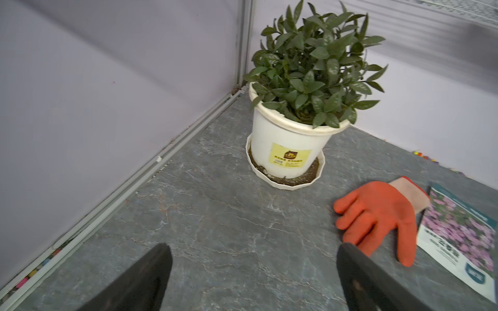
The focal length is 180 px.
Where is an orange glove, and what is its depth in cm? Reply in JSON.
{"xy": [377, 216], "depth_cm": 30.6}
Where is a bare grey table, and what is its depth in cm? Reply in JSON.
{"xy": [215, 229], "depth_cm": 27.4}
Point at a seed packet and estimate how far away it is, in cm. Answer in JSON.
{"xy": [458, 229], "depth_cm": 32.3}
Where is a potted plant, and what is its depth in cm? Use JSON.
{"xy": [285, 145], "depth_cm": 26.8}
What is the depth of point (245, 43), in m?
0.491
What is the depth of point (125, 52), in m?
0.248
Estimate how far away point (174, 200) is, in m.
0.294
